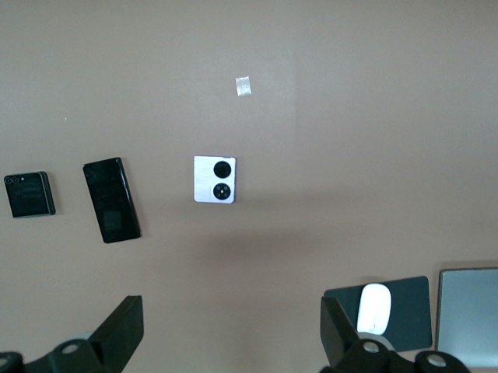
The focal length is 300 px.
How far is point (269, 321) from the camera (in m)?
0.607
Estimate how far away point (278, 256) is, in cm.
58.2
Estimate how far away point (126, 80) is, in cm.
52.9
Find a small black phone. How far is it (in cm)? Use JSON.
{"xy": [104, 175], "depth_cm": 55.0}
